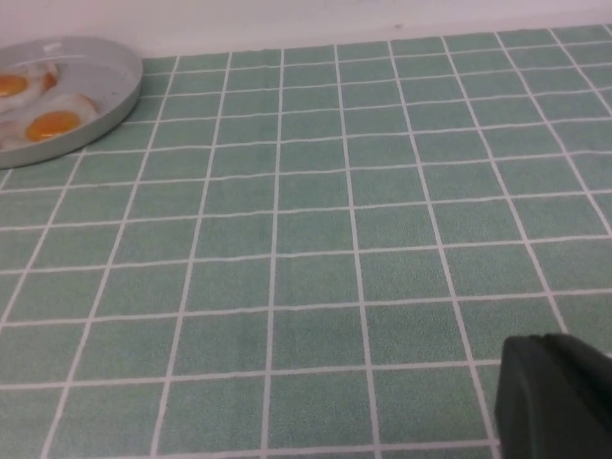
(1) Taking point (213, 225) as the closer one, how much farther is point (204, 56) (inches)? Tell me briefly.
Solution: I'd say 7.2 in.
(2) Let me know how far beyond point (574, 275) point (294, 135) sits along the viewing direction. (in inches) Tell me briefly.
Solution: The gap is 4.9 in.
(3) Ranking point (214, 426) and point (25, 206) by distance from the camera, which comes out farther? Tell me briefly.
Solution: Point (25, 206) lies farther out.
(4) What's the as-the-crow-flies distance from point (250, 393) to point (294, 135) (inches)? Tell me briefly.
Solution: About 8.8 in, straight-line.
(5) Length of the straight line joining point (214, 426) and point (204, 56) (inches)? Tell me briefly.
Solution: Roughly 15.2 in.
